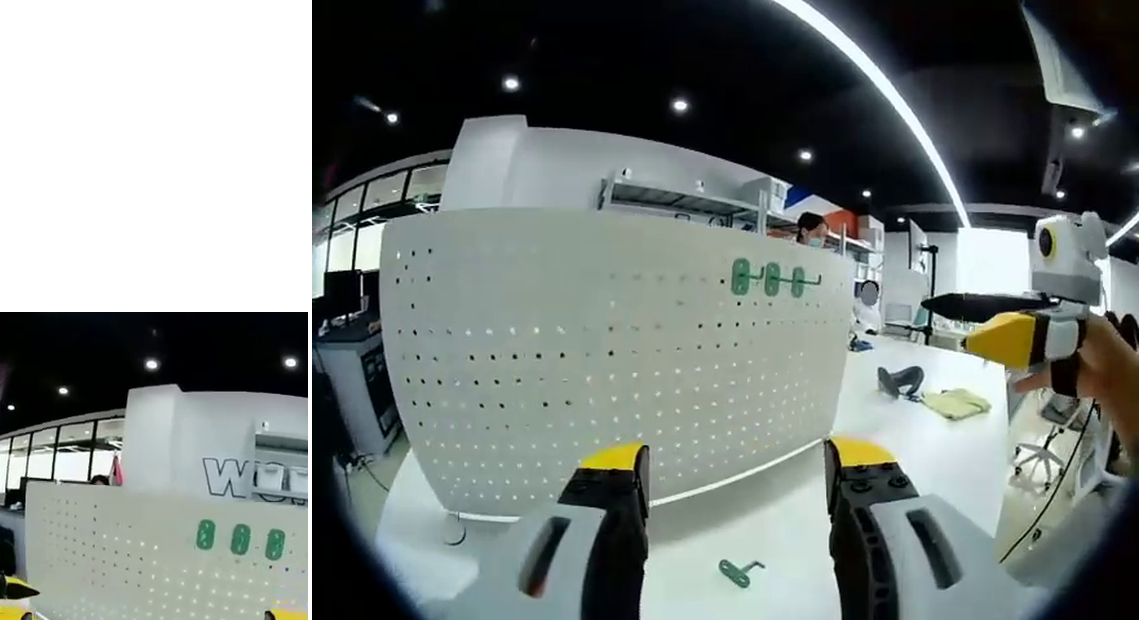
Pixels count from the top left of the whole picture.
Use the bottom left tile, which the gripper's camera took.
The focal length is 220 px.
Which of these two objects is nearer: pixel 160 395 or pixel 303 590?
pixel 303 590

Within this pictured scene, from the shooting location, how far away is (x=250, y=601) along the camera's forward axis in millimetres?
263

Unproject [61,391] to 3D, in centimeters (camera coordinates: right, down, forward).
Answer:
(-148.9, -129.3, 334.7)

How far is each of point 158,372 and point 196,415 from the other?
0.948 meters

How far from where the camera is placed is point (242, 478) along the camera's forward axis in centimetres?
255.7

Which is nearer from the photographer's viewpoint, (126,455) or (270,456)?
(270,456)

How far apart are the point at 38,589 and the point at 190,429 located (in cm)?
270.7

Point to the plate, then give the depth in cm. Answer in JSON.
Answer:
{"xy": [198, 599], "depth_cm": 29.6}

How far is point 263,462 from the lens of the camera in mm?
2462

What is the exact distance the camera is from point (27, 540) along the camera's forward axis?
486 mm

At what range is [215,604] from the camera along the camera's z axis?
11.17 inches

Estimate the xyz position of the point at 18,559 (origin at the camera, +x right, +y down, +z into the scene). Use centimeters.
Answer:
(-155.9, 100.4, 205.8)

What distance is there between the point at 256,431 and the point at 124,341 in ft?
6.675

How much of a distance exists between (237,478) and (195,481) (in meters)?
0.521

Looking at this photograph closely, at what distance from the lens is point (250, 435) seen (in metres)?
2.594

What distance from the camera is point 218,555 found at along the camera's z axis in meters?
0.296

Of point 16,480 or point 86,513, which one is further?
point 16,480

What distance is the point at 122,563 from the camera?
360 millimetres
